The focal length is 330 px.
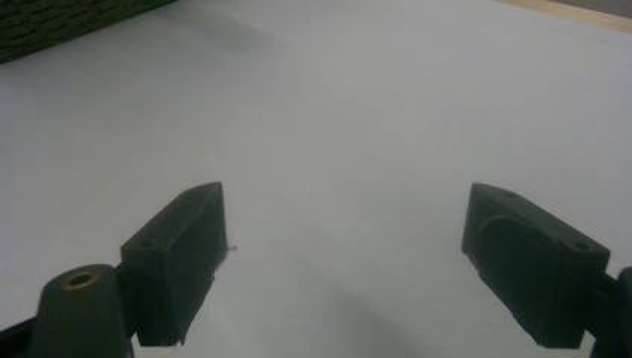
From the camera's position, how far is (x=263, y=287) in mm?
153

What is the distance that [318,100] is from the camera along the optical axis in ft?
0.81

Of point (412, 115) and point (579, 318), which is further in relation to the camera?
point (412, 115)

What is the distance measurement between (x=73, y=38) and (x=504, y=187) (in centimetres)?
41.5

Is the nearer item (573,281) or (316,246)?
(573,281)

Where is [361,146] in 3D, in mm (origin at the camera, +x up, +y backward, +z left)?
(21, -212, -30)

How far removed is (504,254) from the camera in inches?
2.89

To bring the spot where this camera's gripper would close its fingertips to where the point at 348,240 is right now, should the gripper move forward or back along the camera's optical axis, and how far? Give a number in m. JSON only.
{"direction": "forward", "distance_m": 0.055}

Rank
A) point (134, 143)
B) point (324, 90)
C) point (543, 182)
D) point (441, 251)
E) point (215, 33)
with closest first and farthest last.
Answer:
point (441, 251) < point (543, 182) < point (134, 143) < point (324, 90) < point (215, 33)

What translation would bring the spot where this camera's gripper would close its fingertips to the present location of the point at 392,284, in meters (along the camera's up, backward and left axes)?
(-0.042, -0.039, -0.027)

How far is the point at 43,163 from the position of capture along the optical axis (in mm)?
214

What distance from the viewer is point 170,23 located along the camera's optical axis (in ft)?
1.15

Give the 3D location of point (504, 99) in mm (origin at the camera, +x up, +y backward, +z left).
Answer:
(60, -240, -141)

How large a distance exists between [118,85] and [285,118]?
15.4 centimetres

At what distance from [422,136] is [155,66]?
9.44 inches

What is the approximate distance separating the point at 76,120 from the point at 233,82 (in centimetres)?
12.1

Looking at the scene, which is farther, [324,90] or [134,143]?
[324,90]

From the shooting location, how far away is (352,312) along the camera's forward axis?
0.470 ft

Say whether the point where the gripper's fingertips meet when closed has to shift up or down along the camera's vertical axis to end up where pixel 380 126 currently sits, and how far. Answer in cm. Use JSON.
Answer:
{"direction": "up", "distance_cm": 4.3}

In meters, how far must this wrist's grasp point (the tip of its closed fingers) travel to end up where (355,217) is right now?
0.07

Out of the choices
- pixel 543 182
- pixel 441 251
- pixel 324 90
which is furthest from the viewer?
pixel 324 90

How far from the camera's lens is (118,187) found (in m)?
0.20

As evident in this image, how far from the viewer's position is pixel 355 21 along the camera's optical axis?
0.33 meters

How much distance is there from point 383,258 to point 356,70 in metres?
0.17

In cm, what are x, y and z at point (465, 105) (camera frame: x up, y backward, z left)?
(5.4, -23.6, -11.0)

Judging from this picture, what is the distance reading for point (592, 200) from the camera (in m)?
0.18

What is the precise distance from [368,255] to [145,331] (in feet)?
0.37
